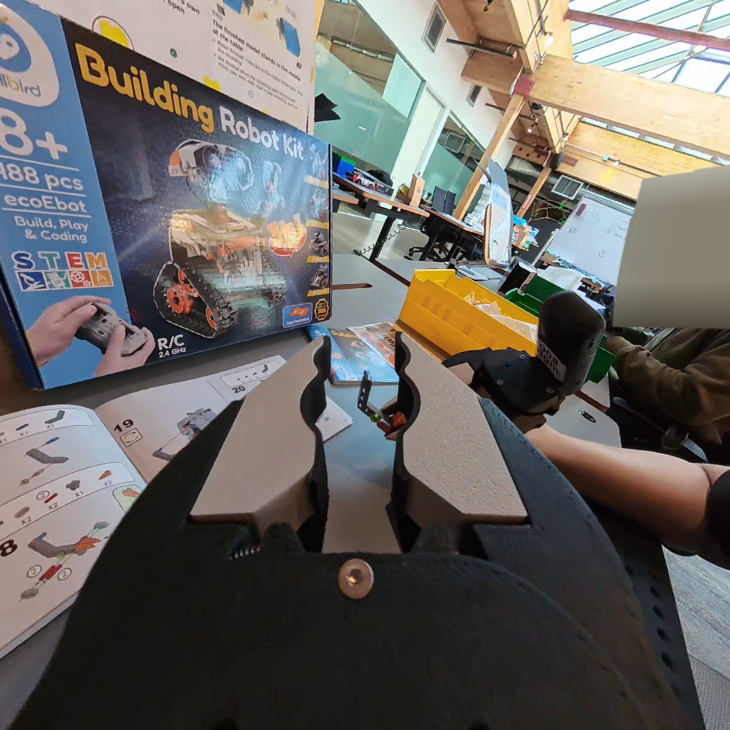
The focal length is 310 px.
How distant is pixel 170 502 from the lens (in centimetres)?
6.6

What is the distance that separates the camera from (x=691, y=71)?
4.493 metres

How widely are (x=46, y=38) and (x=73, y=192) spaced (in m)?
0.080

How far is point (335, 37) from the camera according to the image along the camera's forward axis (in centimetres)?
409.9

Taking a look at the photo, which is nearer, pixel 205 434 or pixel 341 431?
pixel 205 434

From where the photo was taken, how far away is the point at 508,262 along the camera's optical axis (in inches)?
56.61

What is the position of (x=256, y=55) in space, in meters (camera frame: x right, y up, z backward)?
(-0.124, 0.352, -0.348)

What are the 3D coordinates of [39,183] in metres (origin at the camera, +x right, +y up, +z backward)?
(-0.199, 0.111, -0.187)

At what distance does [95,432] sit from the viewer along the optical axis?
0.691ft

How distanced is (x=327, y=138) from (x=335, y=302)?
200.43 inches

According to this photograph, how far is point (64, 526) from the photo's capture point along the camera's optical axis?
6.30 inches

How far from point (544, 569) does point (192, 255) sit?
0.314m

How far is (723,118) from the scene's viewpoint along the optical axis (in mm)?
4029

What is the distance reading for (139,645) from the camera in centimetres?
4.3

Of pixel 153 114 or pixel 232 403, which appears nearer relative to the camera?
pixel 232 403

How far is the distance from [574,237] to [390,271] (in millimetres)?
3305

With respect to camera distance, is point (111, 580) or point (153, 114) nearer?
point (111, 580)
